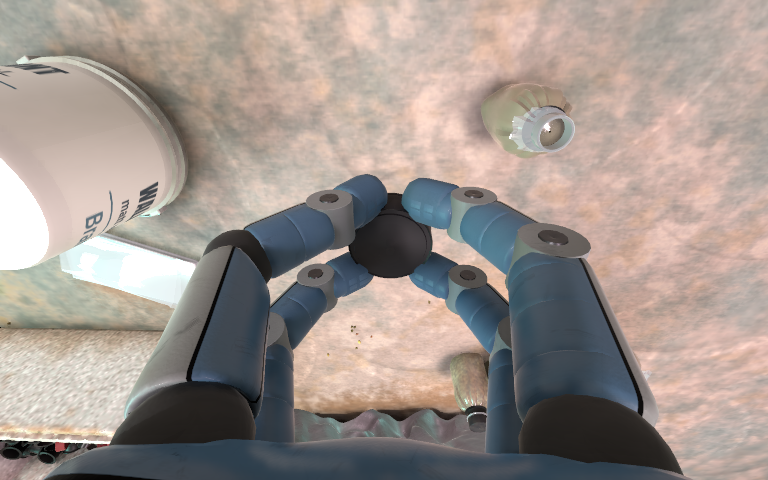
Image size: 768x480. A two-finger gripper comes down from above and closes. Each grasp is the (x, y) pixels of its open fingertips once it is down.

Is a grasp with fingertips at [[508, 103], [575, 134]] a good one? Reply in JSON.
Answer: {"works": true}

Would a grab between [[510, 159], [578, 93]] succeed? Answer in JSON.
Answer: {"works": true}

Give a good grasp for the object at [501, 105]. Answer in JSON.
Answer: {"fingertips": [[515, 166], [566, 81]]}

